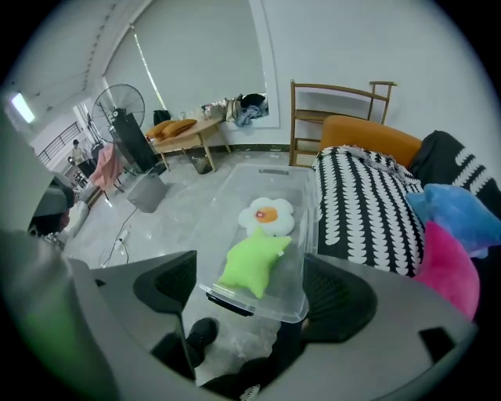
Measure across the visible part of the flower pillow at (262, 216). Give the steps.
Real size: about 33.9 cm
Opposite edges: (238, 216), (292, 216)
Size in pixels = 292 - 238 = 54 px
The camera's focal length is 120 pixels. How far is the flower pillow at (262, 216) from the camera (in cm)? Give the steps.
Depth = focal length * real size / size in pixels = 120 * 33.9 / 54 = 75.3 cm
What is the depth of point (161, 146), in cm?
116.6
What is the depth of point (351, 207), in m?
0.290
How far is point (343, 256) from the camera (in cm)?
22.5
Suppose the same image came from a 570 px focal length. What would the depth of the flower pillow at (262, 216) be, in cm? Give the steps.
Depth = focal length * real size / size in pixels = 570 * 33.9 / 54 = 357.8 cm
